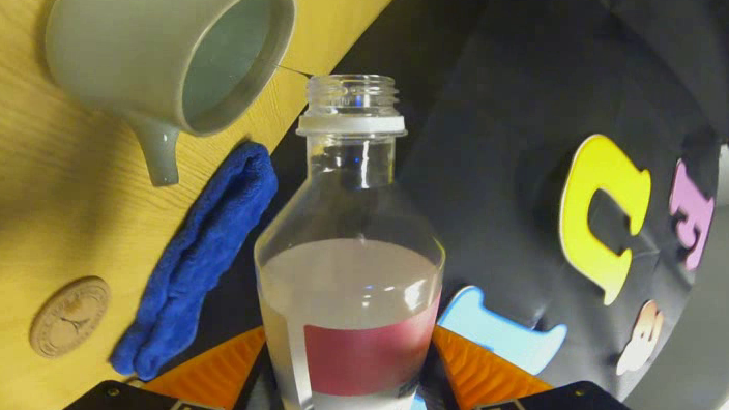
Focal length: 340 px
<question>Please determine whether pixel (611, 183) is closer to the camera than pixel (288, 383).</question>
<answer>No.</answer>
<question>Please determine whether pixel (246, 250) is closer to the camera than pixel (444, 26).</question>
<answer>Yes.</answer>
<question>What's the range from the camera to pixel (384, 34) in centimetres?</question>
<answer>The image puts pixel (384, 34) at a depth of 49.9 centimetres.</answer>
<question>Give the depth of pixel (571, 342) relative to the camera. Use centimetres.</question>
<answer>The camera depth at pixel (571, 342) is 50.5 centimetres.</answer>
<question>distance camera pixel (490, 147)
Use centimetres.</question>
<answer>The z-distance from the camera to pixel (490, 147) is 48.5 centimetres.</answer>
